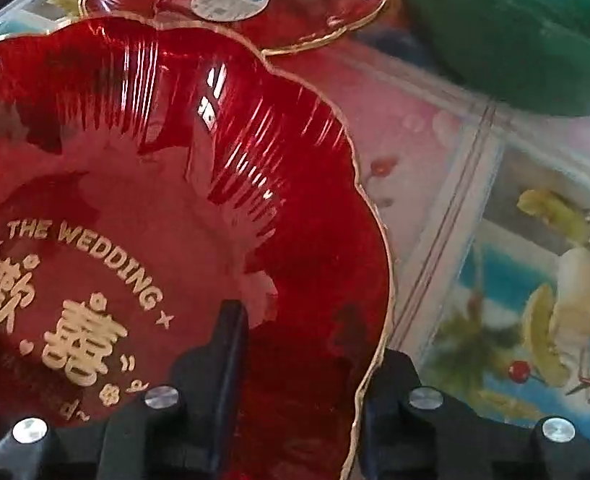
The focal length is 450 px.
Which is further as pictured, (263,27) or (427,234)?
(263,27)

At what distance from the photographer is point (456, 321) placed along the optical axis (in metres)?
0.146

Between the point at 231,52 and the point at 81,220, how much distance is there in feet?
0.261

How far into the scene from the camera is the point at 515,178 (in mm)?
175

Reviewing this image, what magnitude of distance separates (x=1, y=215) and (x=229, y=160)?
95 millimetres

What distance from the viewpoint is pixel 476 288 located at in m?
0.152

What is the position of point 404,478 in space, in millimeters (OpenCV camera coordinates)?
(19, 42, 69)

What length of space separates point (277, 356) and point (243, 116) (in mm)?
76

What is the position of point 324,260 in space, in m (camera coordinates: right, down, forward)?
(0.008, 0.006, 0.124)

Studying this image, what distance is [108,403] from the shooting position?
120mm

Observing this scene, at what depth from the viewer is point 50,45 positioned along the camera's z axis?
0.146 meters

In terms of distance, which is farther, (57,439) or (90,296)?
(90,296)

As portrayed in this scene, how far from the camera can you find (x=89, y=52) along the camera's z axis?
0.150 m

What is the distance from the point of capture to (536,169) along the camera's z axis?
0.585ft

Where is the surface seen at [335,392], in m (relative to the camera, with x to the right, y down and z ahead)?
(0.010, 0.037, 0.102)

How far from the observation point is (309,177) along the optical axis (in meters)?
0.129

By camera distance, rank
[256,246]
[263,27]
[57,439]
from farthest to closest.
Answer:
[263,27] > [256,246] > [57,439]

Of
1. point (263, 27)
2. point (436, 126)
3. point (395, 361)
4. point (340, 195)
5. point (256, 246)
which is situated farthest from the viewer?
point (263, 27)

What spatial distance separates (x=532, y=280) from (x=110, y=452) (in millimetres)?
153

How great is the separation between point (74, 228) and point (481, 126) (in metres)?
0.177

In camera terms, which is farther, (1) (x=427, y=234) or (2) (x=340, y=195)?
(1) (x=427, y=234)

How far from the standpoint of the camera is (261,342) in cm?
13.0

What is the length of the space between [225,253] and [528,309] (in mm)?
112
